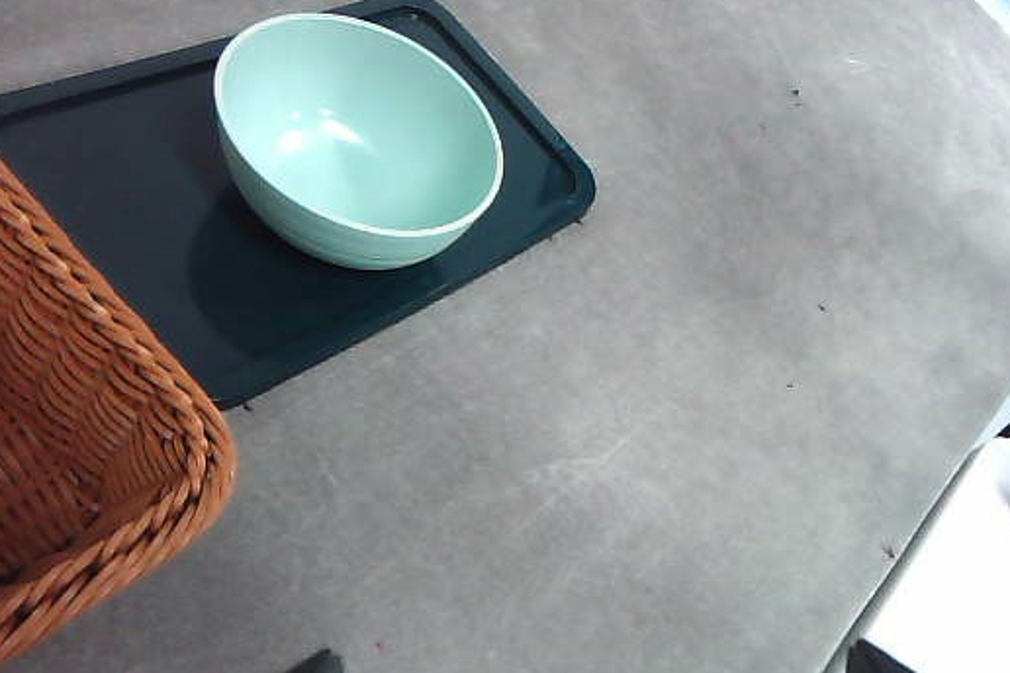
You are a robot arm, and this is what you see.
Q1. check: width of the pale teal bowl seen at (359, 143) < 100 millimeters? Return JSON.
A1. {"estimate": false}

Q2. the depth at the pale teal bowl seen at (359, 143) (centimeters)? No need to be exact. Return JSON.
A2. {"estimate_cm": 44}

